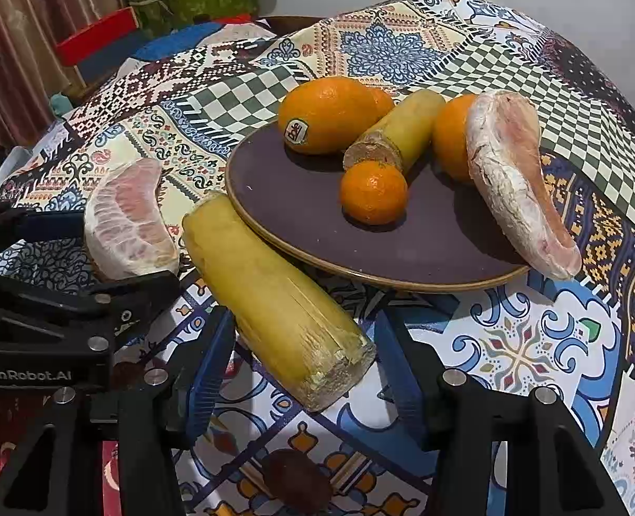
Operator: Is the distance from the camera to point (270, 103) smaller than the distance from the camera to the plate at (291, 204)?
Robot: No.
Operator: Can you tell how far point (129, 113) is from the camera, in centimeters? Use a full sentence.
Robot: Along the camera's viewing axis, point (129, 113) is 24.7 centimeters out.
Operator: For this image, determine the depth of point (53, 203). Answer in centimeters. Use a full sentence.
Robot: The camera sees point (53, 203) at a depth of 17.9 centimeters.
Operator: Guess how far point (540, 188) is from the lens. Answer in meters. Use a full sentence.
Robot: Point (540, 188) lies at roughly 0.116 meters from the camera.
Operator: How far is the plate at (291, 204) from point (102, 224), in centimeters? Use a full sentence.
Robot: Measured in 3D, the distance from the plate at (291, 204) to point (102, 224) is 10.8 centimeters.
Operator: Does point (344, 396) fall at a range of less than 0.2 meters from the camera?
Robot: Yes.
